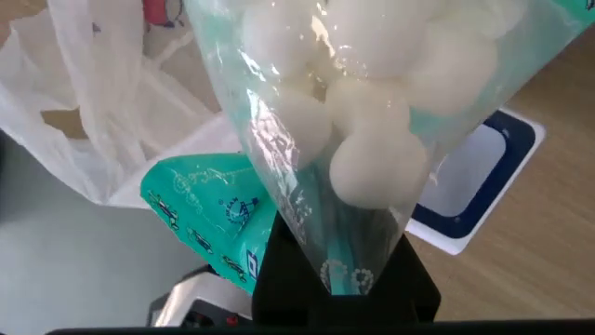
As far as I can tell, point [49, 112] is 24.1 cm from the camera.
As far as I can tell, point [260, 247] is 10.6 cm from the camera.
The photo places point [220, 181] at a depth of 10.8 cm.
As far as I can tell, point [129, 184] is 22.6 cm from the camera.
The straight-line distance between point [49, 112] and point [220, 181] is 22.3 cm.
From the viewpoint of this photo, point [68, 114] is 24.9 cm away.
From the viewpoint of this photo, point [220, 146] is 20.4 cm away.
